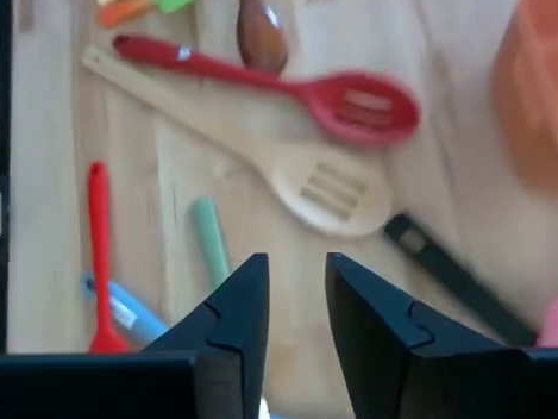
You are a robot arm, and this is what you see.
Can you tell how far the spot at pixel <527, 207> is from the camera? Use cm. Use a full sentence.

Relative to the camera, the spot at pixel <527, 207> sits at a depth of 27.5 cm.

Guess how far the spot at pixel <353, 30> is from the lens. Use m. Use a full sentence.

Along the camera's viewing axis, the spot at pixel <353, 30> is 0.321 m out.

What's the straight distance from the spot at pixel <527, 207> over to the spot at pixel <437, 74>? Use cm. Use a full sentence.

As the crow flies, the spot at pixel <527, 207> to the spot at pixel <437, 74> is 12.0 cm.

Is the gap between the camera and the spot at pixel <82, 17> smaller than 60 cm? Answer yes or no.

yes

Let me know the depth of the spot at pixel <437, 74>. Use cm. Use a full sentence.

The spot at pixel <437, 74> appears at a camera distance of 30.4 cm.

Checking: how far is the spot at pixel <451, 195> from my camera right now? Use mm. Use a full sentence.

The camera sees the spot at pixel <451, 195> at a depth of 283 mm.

